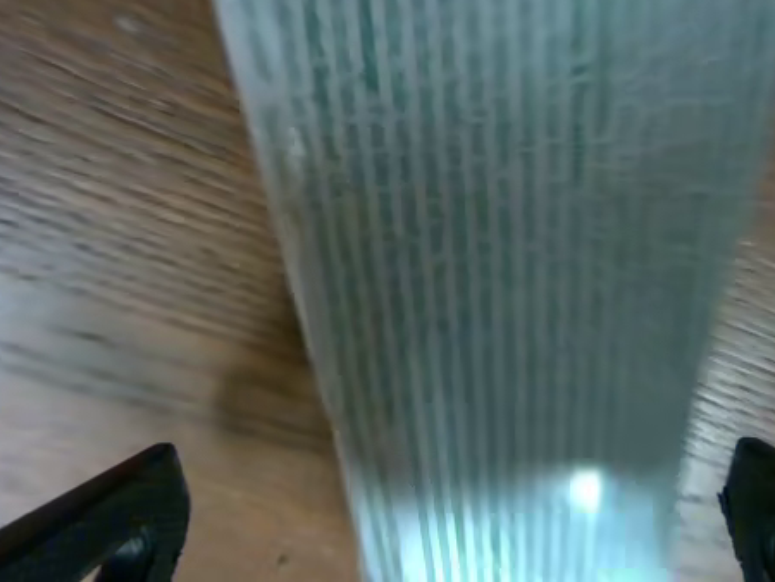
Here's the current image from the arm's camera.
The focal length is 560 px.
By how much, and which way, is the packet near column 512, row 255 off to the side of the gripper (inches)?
Right: 0.3 inches
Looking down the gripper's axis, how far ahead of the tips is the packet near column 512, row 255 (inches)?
0.3 inches
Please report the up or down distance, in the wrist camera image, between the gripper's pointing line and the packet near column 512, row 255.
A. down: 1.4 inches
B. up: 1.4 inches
B. up: 1.4 inches
